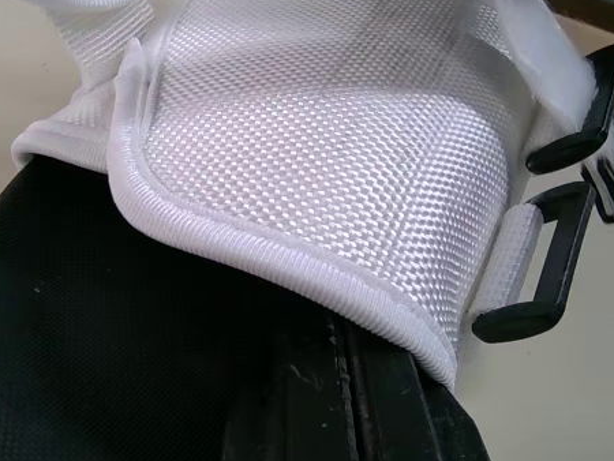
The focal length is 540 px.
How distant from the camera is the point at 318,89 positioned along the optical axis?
9.7 centimetres

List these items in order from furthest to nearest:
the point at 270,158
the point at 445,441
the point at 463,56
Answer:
the point at 463,56
the point at 270,158
the point at 445,441

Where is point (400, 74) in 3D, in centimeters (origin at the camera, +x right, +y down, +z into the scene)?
(1.7, -2.9, 10.4)

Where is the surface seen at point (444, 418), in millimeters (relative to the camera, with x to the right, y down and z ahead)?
(17, 23, 65)

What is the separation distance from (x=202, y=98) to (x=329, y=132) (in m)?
0.02

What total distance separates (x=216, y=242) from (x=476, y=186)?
0.05 metres

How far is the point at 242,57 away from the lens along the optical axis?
0.333ft

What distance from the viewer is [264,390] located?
0.208ft

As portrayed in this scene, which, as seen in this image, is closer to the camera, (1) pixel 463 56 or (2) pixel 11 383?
(2) pixel 11 383

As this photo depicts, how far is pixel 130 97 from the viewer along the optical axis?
0.09m

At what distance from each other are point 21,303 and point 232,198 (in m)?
0.05

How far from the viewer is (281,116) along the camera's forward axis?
91mm

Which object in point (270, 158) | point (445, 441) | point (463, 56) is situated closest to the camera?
point (445, 441)

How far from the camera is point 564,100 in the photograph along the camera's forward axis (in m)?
0.11

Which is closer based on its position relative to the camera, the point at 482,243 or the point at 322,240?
the point at 322,240

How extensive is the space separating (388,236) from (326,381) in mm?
24

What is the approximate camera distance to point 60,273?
100 millimetres

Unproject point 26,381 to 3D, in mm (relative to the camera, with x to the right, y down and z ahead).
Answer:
(-47, 25, 85)

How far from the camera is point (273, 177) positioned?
0.08 metres

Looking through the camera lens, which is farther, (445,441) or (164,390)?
(164,390)

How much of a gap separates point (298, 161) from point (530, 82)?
5.2 centimetres

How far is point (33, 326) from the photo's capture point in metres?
0.09

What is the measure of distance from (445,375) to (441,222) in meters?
0.02
